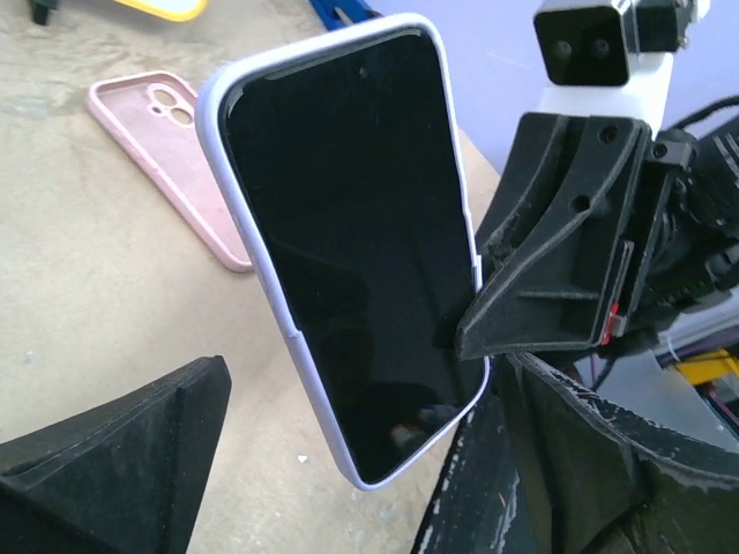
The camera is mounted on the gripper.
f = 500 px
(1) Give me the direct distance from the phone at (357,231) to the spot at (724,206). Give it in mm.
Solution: They're about 215 mm apart.
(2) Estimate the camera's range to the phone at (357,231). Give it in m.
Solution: Maybe 0.143 m.
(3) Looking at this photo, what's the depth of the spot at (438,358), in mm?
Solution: Depth: 181 mm.
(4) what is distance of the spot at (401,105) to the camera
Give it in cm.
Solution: Around 13.9 cm.
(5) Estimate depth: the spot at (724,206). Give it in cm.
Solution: Estimated at 24.6 cm.
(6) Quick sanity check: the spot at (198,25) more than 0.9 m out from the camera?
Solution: No
